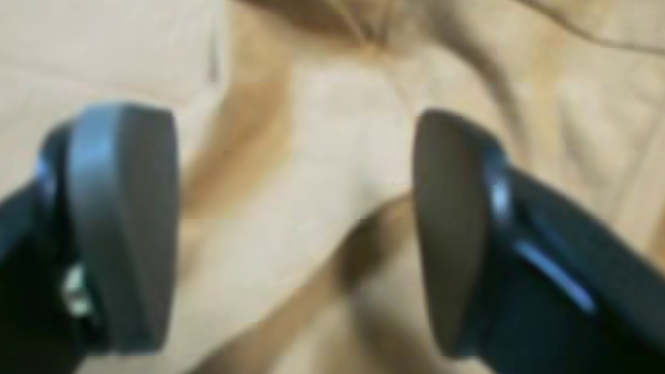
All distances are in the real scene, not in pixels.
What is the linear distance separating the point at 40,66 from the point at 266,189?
98 mm

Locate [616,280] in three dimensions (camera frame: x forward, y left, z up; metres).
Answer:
(0.070, -0.033, -0.011)

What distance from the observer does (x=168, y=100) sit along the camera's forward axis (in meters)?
0.187

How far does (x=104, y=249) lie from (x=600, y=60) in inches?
5.66

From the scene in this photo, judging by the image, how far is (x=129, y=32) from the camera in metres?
0.196

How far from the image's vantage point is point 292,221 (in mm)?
168

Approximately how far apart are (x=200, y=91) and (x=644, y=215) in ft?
0.425

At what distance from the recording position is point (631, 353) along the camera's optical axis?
2.54 inches

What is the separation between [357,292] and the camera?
6.45 inches

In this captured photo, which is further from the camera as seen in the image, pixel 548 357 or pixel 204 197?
pixel 204 197

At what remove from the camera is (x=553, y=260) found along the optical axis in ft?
0.249

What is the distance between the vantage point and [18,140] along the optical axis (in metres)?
0.194

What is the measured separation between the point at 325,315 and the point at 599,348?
100mm

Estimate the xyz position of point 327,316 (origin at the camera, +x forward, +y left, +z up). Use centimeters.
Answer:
(16.3, 0.2, -3.6)

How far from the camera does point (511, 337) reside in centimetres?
8.6

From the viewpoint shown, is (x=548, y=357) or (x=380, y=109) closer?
(x=548, y=357)

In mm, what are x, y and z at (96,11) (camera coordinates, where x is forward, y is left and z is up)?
(201, 83, 62)

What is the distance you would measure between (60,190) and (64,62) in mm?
136

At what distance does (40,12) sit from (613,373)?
211mm

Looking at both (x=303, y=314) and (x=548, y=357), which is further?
(x=303, y=314)

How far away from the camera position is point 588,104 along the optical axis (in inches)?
6.38
